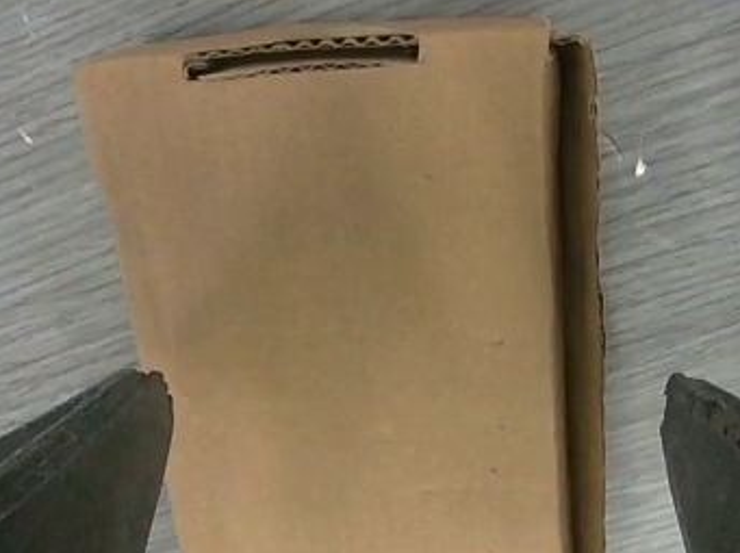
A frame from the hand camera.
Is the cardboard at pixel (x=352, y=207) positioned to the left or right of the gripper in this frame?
Left.
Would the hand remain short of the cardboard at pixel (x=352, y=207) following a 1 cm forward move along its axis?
Yes.
